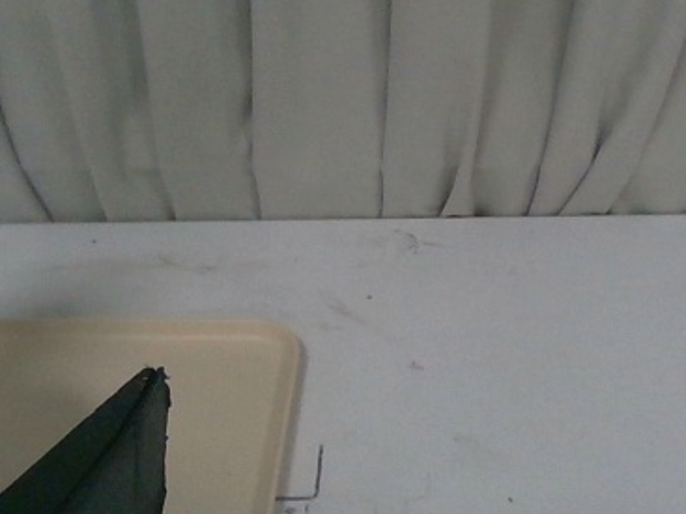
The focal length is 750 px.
Relative to the camera, is pixel (71,488) nearer than pixel (563,406)? Reply YES or NO. Answer: YES
How far is pixel (32,376) from pixel (655,309)? Answer: Straight line: 42.0 centimetres.
Not the pixel distance, the real one: how far is pixel (71,488) from pixel (628,214)? Answer: approx 60.7 centimetres
Which has the larger distance to the camera, pixel (628,197) or pixel (32,376)? Answer: The more distant is pixel (628,197).
